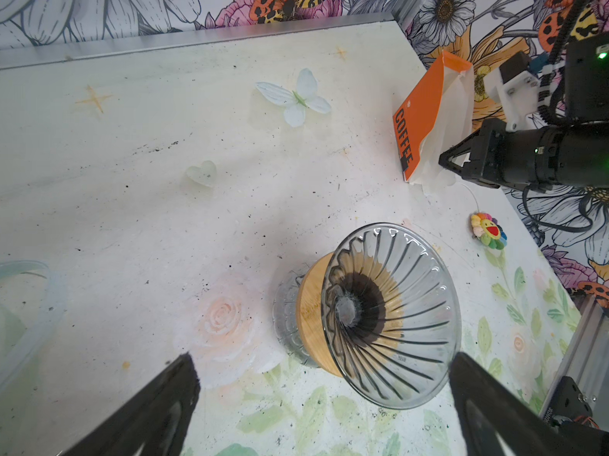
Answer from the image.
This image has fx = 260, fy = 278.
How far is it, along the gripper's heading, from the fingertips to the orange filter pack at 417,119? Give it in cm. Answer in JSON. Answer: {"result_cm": 36.9}
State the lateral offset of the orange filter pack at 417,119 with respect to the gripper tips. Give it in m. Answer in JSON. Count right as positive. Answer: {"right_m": 0.152}
